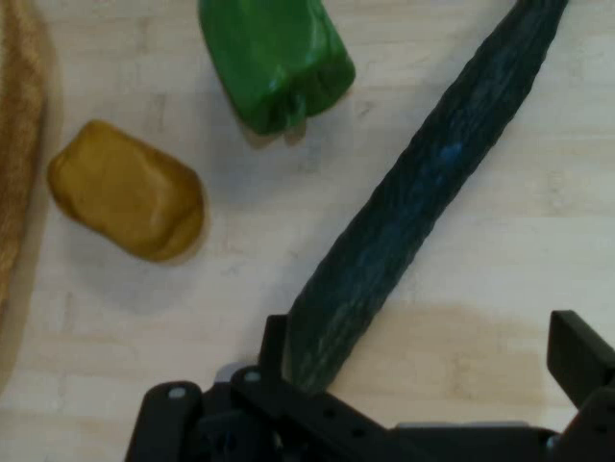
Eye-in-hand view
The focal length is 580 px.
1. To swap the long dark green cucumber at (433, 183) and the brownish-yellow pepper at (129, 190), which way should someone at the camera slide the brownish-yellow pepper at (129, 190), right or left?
right
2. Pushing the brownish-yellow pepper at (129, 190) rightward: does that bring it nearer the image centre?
yes
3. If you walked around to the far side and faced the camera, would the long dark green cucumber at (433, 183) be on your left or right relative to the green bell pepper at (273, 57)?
left
